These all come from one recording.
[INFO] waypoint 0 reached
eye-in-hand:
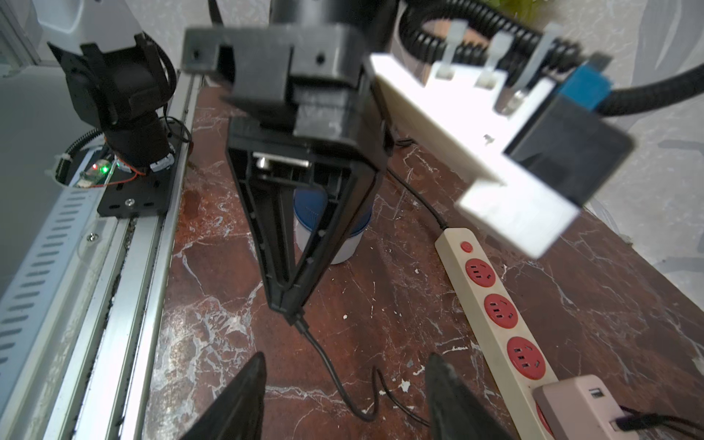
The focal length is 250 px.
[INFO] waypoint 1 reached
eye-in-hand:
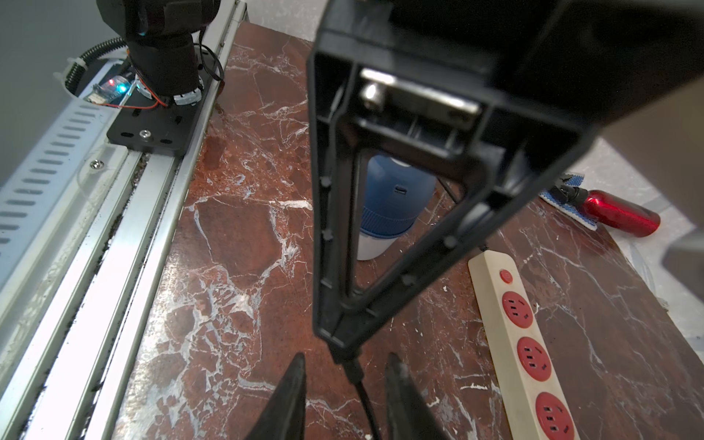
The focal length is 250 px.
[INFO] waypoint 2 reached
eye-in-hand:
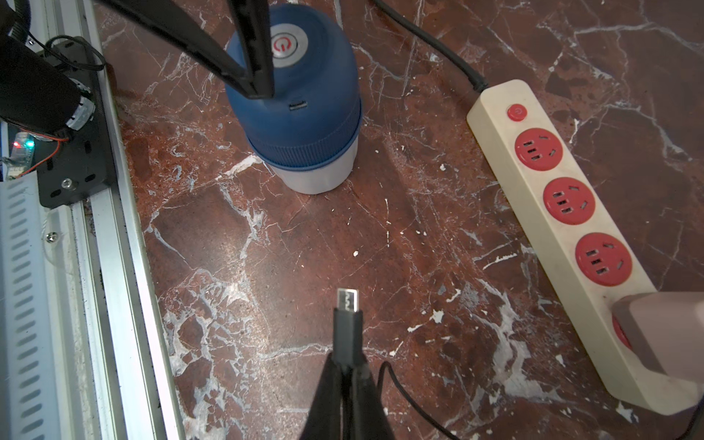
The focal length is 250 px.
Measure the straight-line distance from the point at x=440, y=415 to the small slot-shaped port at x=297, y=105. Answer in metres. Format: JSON {"estimate_m": 0.227}
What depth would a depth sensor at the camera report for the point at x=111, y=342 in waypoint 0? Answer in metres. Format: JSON {"estimate_m": 0.223}
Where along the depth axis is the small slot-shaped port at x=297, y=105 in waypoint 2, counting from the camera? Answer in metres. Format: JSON {"estimate_m": 0.137}
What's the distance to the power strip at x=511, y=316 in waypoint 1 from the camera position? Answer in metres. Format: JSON {"estimate_m": 0.260}
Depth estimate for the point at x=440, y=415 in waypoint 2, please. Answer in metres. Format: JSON {"estimate_m": 0.188}
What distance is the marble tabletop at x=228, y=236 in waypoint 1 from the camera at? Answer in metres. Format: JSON {"estimate_m": 0.246}
